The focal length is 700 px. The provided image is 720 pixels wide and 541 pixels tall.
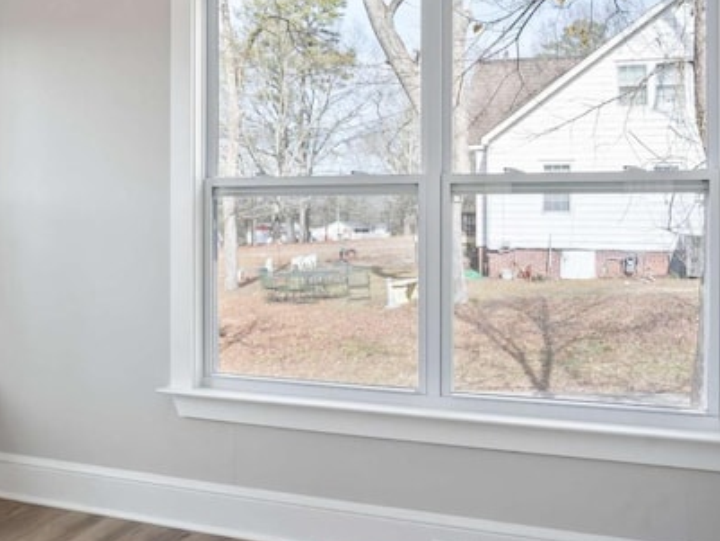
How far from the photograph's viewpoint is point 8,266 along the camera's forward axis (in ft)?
10.4

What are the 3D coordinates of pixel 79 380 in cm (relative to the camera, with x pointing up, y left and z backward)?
(-48, 124, -309)

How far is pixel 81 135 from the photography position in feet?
9.86

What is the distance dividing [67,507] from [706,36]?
3.14 metres

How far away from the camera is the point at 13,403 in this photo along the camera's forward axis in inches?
126

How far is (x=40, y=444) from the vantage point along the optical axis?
10.4 feet

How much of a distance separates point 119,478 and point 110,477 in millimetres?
45

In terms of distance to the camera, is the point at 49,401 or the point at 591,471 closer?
the point at 591,471

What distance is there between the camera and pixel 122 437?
3.04 meters

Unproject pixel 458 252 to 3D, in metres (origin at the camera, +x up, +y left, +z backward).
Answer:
(0.07, -0.37, -2.67)

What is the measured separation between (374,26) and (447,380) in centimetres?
140

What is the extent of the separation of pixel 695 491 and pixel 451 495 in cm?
81

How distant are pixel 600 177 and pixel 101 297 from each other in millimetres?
2096

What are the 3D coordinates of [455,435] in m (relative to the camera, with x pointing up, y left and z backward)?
(-0.60, -0.34, -2.63)

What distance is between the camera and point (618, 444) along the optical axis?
8.11 feet

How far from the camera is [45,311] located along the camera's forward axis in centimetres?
312

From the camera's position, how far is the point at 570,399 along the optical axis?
2.59 m

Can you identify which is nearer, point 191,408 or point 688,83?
point 688,83

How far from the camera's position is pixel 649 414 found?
252 cm

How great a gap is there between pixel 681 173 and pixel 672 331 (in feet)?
1.78

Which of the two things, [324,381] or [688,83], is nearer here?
[688,83]
